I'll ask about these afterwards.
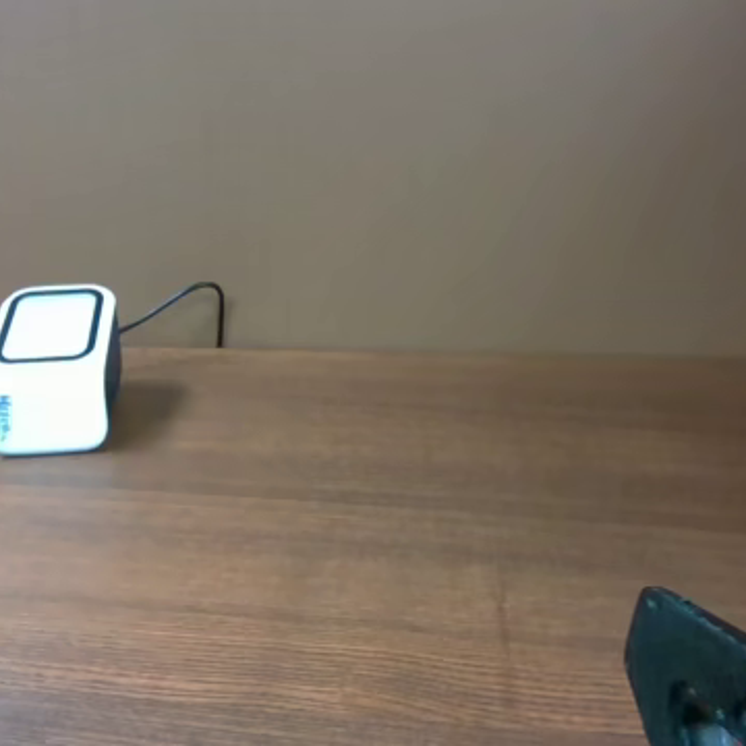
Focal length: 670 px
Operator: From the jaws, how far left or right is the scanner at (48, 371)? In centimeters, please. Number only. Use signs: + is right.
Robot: -18.0
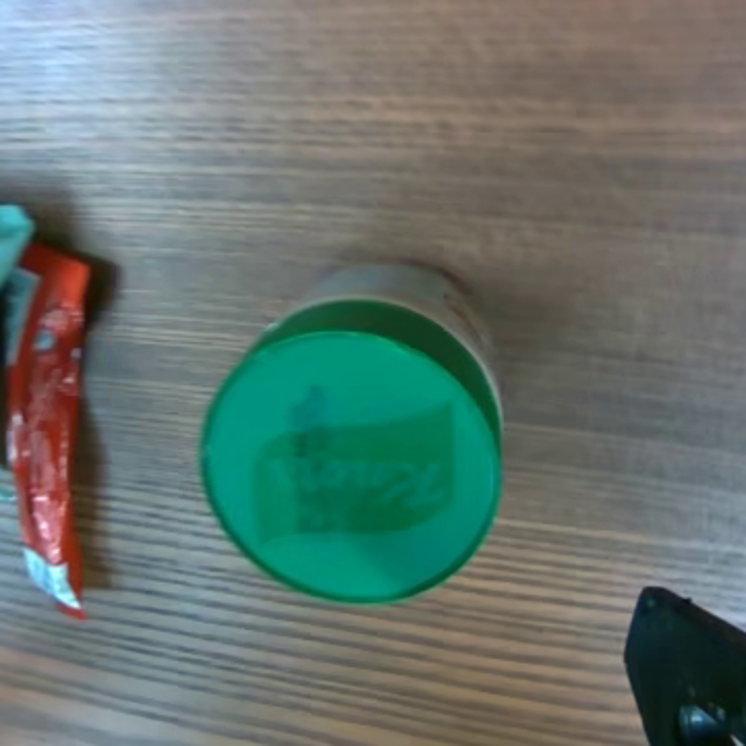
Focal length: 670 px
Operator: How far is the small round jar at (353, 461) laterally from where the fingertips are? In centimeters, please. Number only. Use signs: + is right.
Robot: 1.0
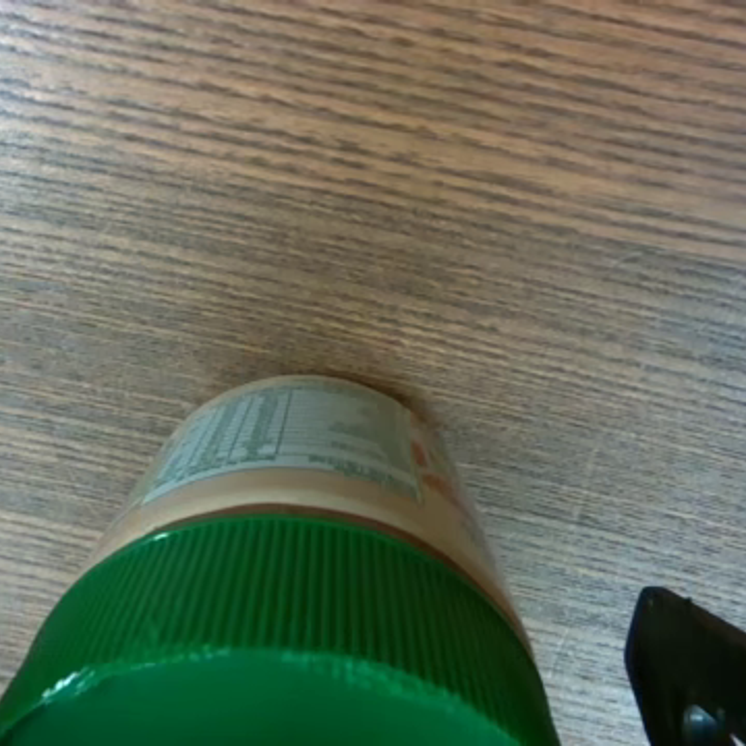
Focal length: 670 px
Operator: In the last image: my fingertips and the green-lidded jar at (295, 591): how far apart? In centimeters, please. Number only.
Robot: 3.4
